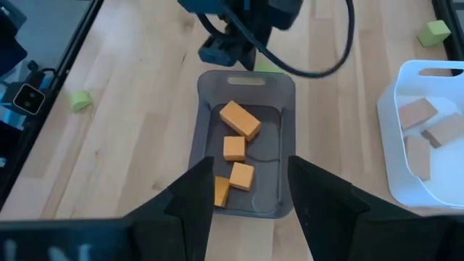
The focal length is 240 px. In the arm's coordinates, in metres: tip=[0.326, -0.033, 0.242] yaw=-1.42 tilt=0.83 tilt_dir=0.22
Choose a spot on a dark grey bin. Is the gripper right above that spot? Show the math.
Dark grey bin: pixel (266, 98)
Going straight down, the gripper lands at: (252, 223)
Gap right in the image ≈ 0.029 m
Gap up in the image ≈ 0.193 m
Image right, in the arm's axes = (cos(yaw), sin(yaw)) = (cos(-1.42), sin(-1.42)) = (0.150, -0.989)
Image up, in the arm's axes = (-sin(yaw), cos(yaw)) = (0.989, 0.150)
Move = gap right * image right + gap up * image up = 0.029 * (0.150, -0.989) + 0.193 * (0.989, 0.150) = (0.195, 0.000) m
New position = tip + move = (0.326, -0.033) + (0.195, 0.000) = (0.521, -0.033) m
Length of the move = sqrt(0.195^2 + 0.000^2) = 0.195 m
Lined up (within 0.02 m)? 0.195 >= 0.02, so no
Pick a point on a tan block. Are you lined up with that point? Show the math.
Tan block: pixel (241, 120)
Going straight down, the gripper lands at: (252, 223)
Gap right in the image ≈ -0.013 m
Gap up in the image ≈ 0.142 m
Image right, in the arm's axes = (cos(yaw), sin(yaw)) = (cos(-1.42), sin(-1.42)) = (0.150, -0.989)
Image up, in the arm's axes = (-sin(yaw), cos(yaw)) = (0.989, 0.150)
Move = gap right * image right + gap up * image up = -0.013 * (0.150, -0.989) + 0.142 * (0.989, 0.150) = (0.138, 0.034) m
New position = tip + move = (0.326, -0.033) + (0.138, 0.034) = (0.464, 0.001) m
Length of the move = sqrt(0.138^2 + 0.034^2) = 0.142 m
Lined up (within 0.02 m)? 0.142 >= 0.02, so no
